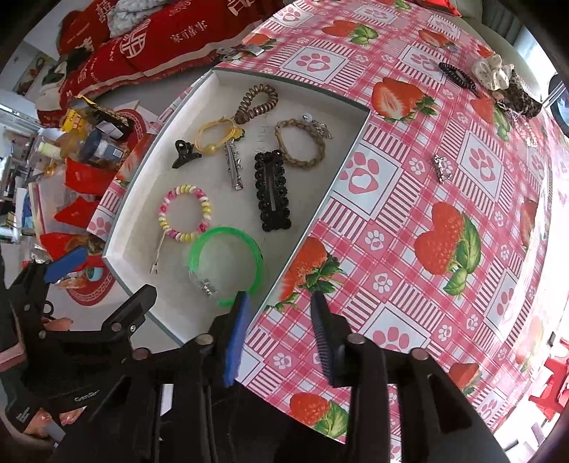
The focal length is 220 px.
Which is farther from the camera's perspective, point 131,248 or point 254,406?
point 131,248

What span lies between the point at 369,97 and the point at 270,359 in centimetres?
31.5

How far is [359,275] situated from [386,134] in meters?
0.153

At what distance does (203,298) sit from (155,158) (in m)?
0.181

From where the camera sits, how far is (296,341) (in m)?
0.201

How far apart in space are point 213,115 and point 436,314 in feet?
1.122

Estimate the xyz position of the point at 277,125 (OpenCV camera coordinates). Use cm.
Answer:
(-0.1, -12.3, 20.6)

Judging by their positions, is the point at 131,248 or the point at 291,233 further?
the point at 131,248

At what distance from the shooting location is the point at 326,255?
20.0 cm

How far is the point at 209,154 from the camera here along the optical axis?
227 mm

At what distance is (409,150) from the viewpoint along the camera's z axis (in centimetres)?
18.7

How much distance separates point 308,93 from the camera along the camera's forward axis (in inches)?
7.49

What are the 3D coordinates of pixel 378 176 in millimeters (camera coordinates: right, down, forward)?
(99, -66, 194)

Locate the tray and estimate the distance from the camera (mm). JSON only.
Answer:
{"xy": [228, 208], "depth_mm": 218}

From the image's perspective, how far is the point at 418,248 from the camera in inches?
7.13

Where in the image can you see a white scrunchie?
(493, 73)

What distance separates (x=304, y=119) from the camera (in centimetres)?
20.1

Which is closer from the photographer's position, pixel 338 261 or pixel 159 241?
pixel 338 261

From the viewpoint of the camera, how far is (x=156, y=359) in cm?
6.8
